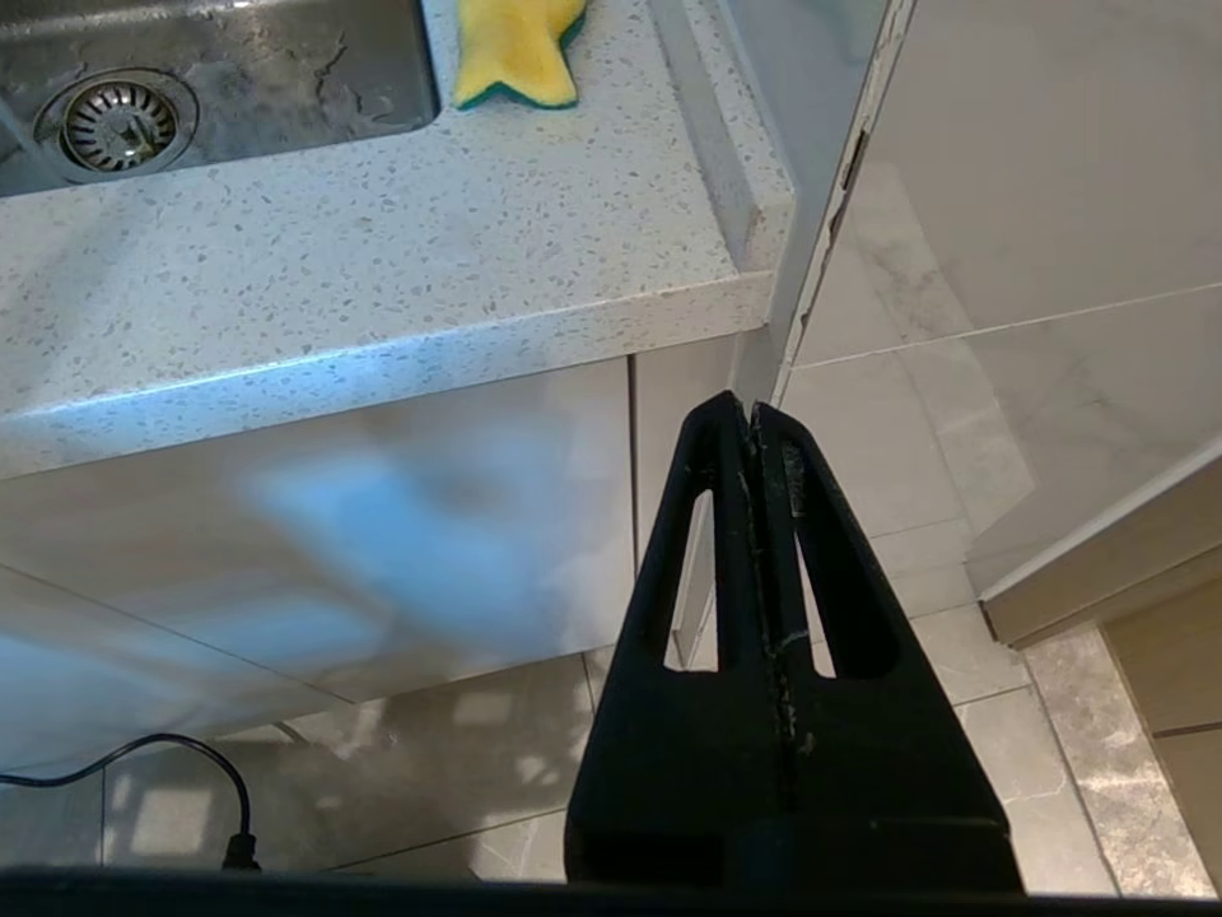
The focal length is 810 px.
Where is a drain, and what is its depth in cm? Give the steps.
Position in the image: (119, 122)
Endpoints: (35, 135), (197, 112)
Size in the image = sqrt((197 - 35)^2 + (135 - 112)^2) = 164 px
Real size: about 11.4 cm
Distance = focal length * real size / size in the image = 810 * 11.4 / 164 = 56.3 cm
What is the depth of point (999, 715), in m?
1.011
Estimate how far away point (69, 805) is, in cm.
93.3
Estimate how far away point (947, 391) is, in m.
0.412
